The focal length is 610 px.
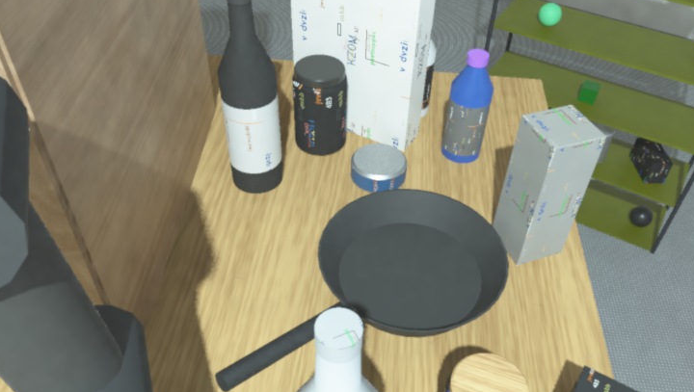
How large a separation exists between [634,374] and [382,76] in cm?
109.7

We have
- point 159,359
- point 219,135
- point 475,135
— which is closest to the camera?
point 159,359

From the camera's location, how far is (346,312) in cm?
38.3

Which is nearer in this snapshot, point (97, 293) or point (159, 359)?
point (97, 293)

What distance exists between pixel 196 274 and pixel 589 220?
147.3cm

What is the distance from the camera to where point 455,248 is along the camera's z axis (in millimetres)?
825

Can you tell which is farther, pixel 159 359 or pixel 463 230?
pixel 463 230

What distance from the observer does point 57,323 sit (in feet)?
1.190

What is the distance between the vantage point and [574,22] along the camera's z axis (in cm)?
169.3

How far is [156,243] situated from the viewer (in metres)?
0.759

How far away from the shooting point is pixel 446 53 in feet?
8.736

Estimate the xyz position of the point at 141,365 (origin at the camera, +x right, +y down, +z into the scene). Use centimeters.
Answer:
(-15.4, 12.7, 45.8)

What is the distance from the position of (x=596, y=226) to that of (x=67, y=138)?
170.8 centimetres

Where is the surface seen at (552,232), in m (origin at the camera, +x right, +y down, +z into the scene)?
(0.269, 0.048, 0.787)

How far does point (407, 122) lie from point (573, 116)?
0.287 meters

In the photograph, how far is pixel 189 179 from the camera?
0.901 metres

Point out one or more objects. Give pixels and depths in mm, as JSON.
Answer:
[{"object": "box", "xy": [546, 181], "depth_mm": 709}, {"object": "can", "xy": [378, 168], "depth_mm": 899}, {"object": "bottle", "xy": [467, 110], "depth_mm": 898}]

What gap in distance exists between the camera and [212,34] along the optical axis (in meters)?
2.738
